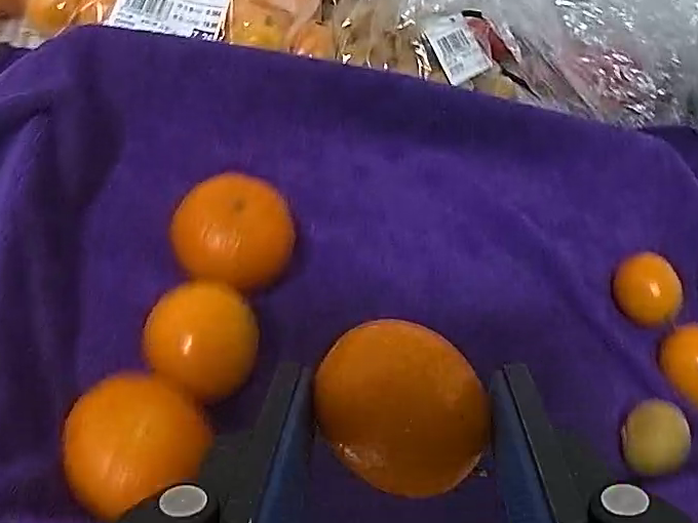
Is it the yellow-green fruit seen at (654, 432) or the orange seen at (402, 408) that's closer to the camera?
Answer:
The orange
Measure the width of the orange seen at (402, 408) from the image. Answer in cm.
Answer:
Around 3.5 centimetres
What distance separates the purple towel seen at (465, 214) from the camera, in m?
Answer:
Around 0.289 metres
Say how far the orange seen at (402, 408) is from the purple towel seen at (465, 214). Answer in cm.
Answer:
Around 18.7 centimetres
